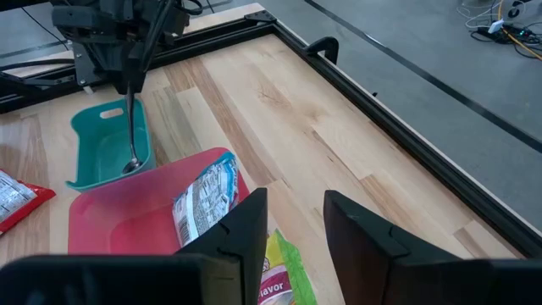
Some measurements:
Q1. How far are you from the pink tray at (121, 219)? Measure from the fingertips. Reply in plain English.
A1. The Euclidean distance from the gripper fingertips to the pink tray is 323mm.

